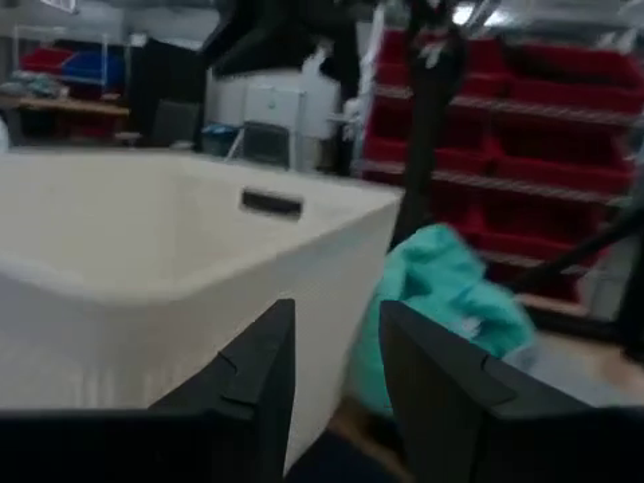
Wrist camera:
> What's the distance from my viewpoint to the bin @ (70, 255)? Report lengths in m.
0.424m, roughly.
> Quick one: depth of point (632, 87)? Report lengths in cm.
About 200.1cm.
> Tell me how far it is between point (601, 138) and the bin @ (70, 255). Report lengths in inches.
I'd say 93.7in.
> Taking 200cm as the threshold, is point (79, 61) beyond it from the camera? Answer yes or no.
Yes.
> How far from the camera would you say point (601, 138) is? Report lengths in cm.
The camera is 212.6cm from point (601, 138).
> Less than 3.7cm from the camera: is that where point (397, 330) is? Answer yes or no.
No.
